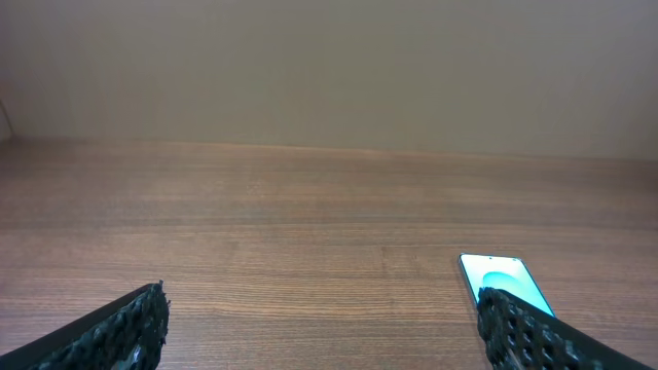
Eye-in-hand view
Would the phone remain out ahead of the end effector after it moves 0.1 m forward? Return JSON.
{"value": true}
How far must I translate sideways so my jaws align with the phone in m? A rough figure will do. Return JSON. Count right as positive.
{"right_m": 0.18}
